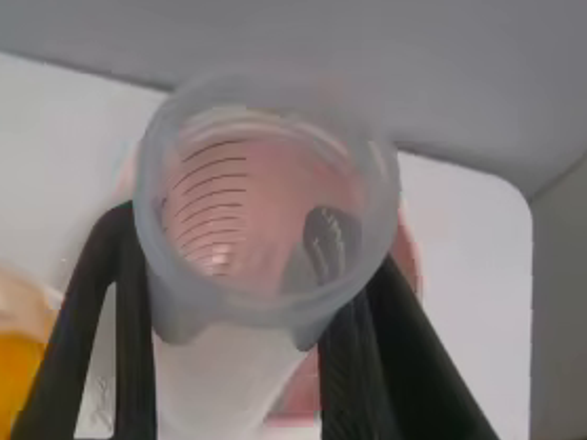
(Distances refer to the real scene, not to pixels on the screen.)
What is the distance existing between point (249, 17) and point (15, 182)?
0.163 metres

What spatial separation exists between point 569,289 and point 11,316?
18.59 inches

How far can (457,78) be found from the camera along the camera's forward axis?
0.402m

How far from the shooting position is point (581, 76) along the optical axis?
39.2cm

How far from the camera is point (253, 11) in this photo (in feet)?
1.213

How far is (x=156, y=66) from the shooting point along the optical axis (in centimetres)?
41.5

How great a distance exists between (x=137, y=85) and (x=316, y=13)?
0.131 m

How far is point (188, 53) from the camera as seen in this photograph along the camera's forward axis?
403mm

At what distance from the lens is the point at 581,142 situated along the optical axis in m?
0.441

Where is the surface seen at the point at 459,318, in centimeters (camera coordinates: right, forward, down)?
(9.6, 42.4, 5.9)

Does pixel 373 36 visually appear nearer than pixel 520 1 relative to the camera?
No

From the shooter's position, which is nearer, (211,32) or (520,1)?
(520,1)

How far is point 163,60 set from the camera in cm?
41.1

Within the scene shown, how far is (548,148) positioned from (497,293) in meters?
0.093

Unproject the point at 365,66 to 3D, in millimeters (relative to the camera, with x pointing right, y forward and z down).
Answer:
(38, 399, -85)

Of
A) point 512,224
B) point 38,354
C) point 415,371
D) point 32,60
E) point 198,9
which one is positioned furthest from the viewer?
point 512,224

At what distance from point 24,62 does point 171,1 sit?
0.119m

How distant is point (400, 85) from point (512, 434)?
0.207 m

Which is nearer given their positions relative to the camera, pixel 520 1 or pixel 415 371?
pixel 415 371

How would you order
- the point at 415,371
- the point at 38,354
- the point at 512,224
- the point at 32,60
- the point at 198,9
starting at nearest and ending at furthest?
the point at 415,371
the point at 38,354
the point at 198,9
the point at 32,60
the point at 512,224

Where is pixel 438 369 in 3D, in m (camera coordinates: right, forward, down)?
(0.018, 0.092, 0.019)

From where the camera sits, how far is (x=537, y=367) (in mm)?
805

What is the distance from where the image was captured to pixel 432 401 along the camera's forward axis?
89mm
